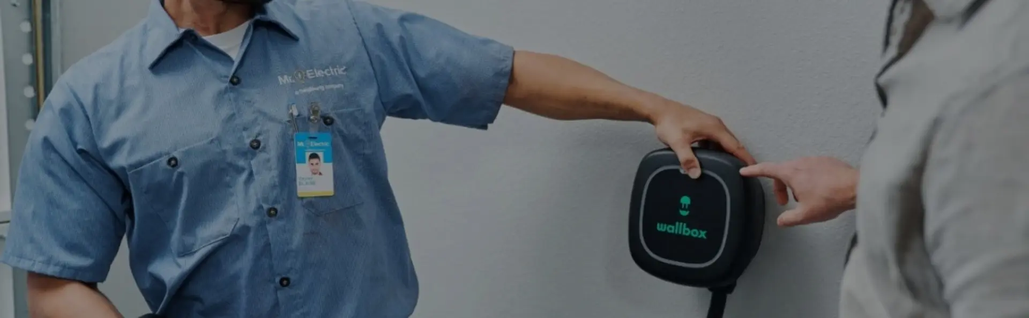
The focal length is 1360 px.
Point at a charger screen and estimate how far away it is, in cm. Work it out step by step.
Pixel: (684, 217)
Opposite edges: (675, 169), (694, 264)
Size in the image = √((694 − 675)² + (264 − 169)²) = 97 px
Physical size ≈ 11.8 cm
Distance from the camera = focal length × physical size / size in the image = 1360 × 11.8 / 97 = 165.4 cm
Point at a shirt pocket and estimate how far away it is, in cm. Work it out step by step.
Pixel: (189, 194)
Opposite edges: (150, 162), (231, 233)
Size in the image = √((231 − 150)² + (233 − 162)²) = 108 px
Physical size ≈ 13.7 cm
Distance from the camera = focal length × physical size / size in the image = 1360 × 13.7 / 108 = 172.5 cm
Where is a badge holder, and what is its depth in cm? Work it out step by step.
Pixel: (312, 155)
Opposite edges: (311, 103), (317, 196)
Size in the image = √((317 − 311)² + (196 − 103)²) = 93 px
Physical size ≈ 11.9 cm
Distance from the camera = focal length × physical size / size in the image = 1360 × 11.9 / 93 = 174.0 cm
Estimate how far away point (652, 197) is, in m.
1.690
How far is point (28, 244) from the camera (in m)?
1.743
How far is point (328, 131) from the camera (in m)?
1.763
